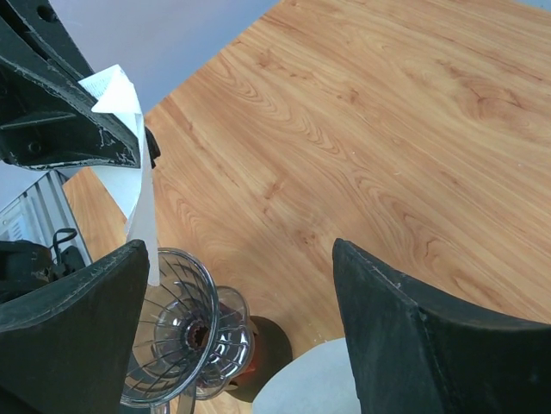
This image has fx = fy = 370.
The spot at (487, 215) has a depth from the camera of 41.8 cm.
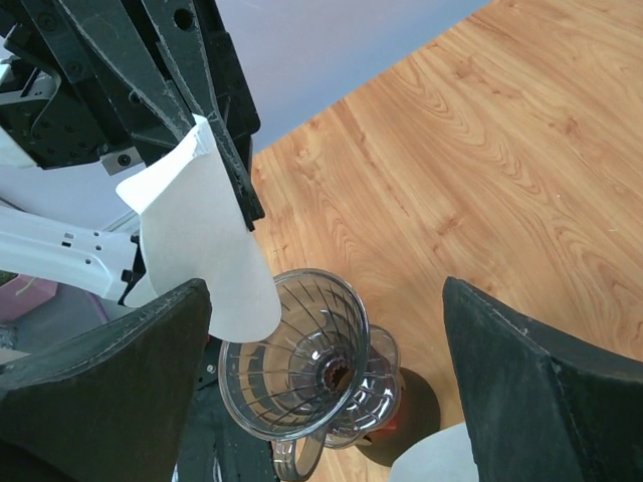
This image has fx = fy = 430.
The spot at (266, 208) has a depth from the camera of 65.3 cm.
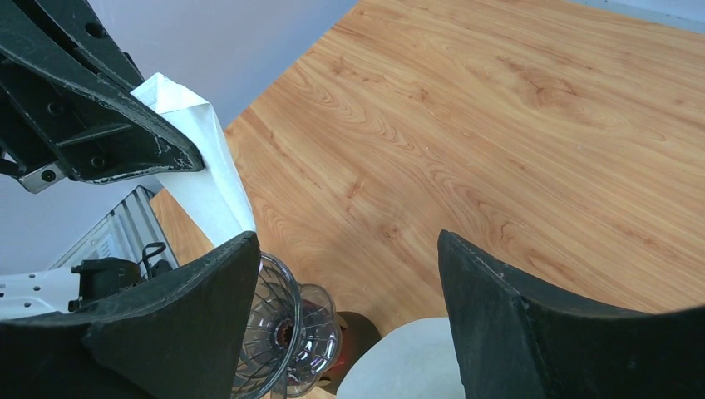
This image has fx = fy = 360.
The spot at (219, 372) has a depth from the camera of 10.4 cm.
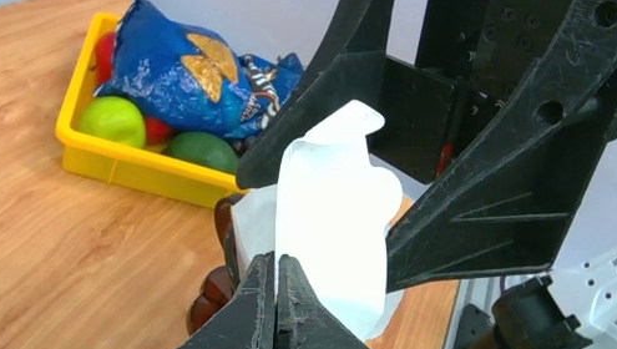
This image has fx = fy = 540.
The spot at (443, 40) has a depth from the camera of 24.6 cm.
